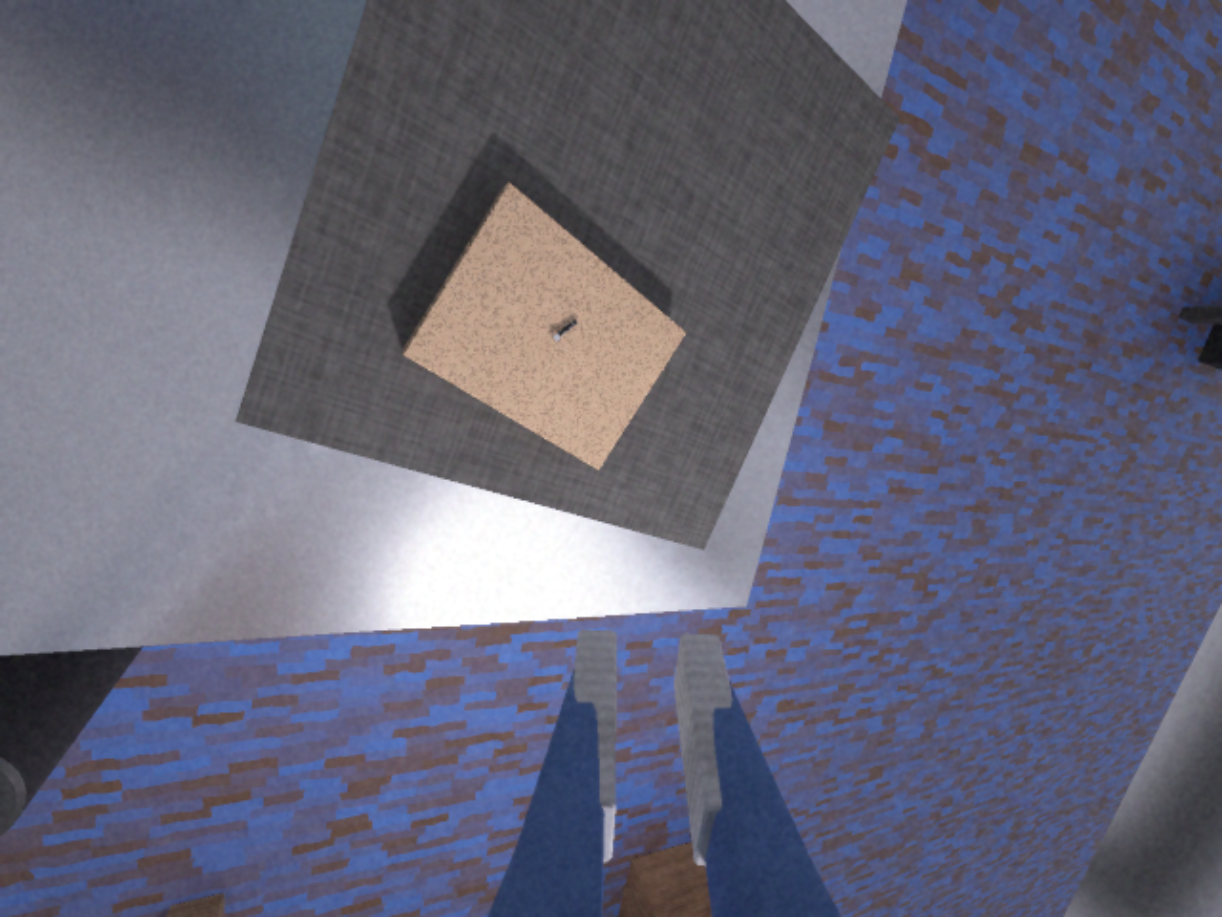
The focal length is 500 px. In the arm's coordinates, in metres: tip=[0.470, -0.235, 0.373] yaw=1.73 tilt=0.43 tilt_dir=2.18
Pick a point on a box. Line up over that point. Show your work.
Box: pixel (520, 318)
Going straight down, the gripper lands at: (471, 408)
Offset right in the picture ≈ 0.031 m
Offset up in the picture ≈ 0.067 m
Picture right, in the arm's axes = (cos(yaw), sin(yaw)) = (cos(1.73), sin(1.73)) = (-0.159, 0.987)
Picture up, in the arm's axes = (-sin(yaw), cos(yaw)) = (-0.987, -0.159)
Move = offset right * picture right + offset up * picture up = 0.031 * (-0.159, 0.987) + 0.067 * (-0.987, -0.159) = (-0.071, 0.020) m
Target = tip + move = (0.470, -0.235) + (-0.071, 0.020) = (0.399, -0.215) m
Distance to move = sqrt((-0.071)^2 + 0.020^2) = 0.074 m
Lined up already (within 0.02 m)? 0.074 >= 0.02, so no
